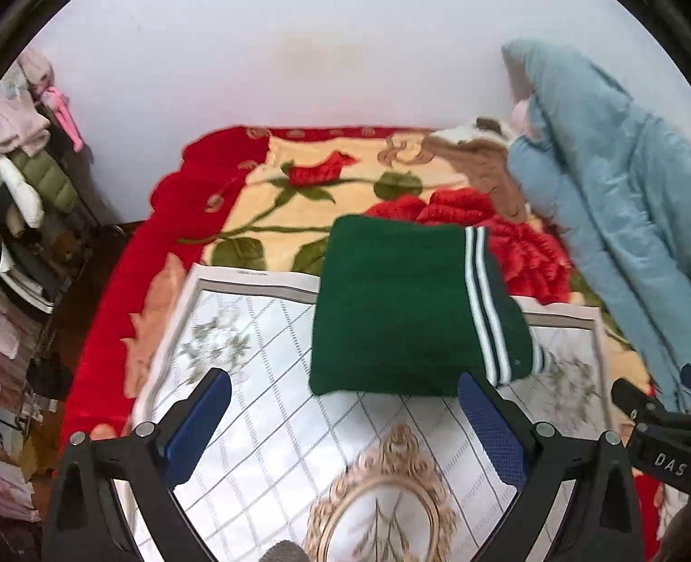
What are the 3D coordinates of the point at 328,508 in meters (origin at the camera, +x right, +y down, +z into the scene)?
(-0.021, 0.294, 0.273)

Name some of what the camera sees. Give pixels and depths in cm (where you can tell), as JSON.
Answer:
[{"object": "dark green garment", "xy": [400, 312], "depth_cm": 37.8}, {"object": "light blue padded jacket", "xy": [613, 198]}, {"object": "brown garment", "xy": [481, 166], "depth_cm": 60.7}, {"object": "white patterned mat", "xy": [258, 389], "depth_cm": 37.5}]

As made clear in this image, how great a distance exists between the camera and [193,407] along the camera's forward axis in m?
0.080

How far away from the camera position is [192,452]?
70 mm

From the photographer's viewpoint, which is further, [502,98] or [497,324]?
[502,98]

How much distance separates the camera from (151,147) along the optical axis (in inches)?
34.65

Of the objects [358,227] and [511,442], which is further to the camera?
[358,227]

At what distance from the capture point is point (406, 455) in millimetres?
312

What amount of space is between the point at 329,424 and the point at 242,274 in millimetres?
308

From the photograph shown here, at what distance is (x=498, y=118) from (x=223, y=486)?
1139mm

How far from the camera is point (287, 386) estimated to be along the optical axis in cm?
37.7

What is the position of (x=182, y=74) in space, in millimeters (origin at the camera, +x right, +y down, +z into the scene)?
(-561, -716, 638)

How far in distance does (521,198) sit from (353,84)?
58.1cm

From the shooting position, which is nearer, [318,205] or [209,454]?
[209,454]

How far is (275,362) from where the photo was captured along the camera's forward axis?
1.308 ft

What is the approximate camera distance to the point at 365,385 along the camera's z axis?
1.108 ft

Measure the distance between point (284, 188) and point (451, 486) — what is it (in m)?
0.679

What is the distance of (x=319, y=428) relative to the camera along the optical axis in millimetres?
339
